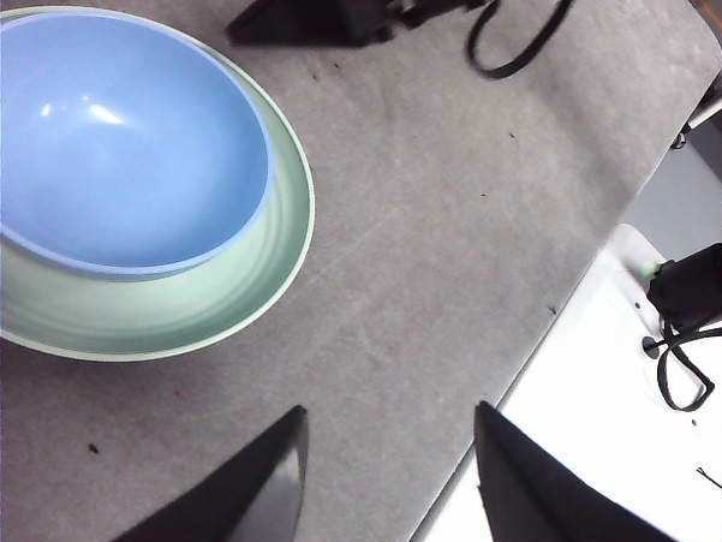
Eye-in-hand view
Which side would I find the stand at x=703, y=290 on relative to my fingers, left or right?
Right
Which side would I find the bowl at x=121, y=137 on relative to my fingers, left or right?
Left
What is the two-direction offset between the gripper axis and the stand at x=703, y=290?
Right: 25.2 centimetres and down: 8.7 centimetres
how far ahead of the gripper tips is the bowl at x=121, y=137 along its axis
18.5 centimetres
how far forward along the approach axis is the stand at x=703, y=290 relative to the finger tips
31.5 centimetres
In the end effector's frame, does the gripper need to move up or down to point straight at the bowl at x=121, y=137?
Up
